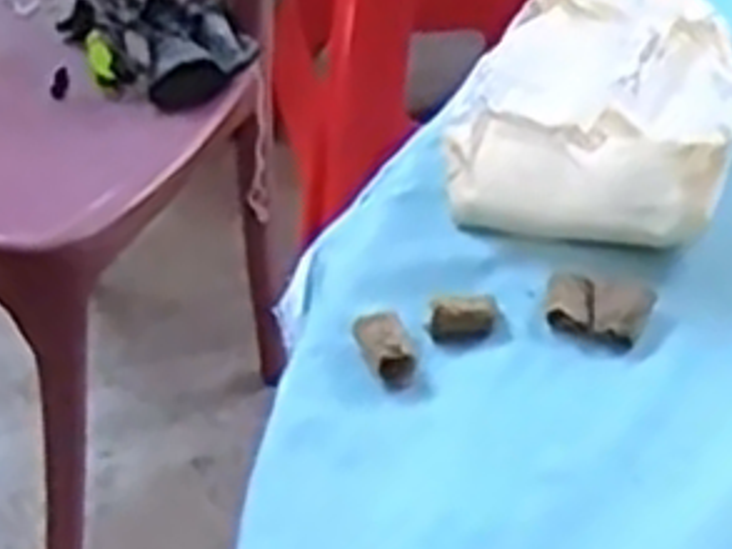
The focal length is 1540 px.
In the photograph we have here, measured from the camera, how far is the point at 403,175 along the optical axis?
2.049 ft

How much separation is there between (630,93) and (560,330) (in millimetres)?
109

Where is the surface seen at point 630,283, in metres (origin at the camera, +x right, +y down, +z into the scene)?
(0.097, 0.003, 0.559)

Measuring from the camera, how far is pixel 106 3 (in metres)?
1.37

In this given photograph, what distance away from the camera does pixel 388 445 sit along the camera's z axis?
1.665 feet

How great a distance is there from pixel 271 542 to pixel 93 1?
0.98 meters

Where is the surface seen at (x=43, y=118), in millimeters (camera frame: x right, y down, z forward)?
(-283, -137, 1403)

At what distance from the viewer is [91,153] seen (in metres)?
1.34

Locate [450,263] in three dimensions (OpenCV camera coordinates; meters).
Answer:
(0.032, -0.004, 0.575)

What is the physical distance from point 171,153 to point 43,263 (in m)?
0.15

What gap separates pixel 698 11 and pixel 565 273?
16.7 centimetres

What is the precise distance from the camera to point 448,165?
0.61 metres

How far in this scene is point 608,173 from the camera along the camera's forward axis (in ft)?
1.81

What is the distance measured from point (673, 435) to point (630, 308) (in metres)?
0.06

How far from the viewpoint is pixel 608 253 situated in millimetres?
570

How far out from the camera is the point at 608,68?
1.970 feet

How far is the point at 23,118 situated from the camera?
1396 millimetres
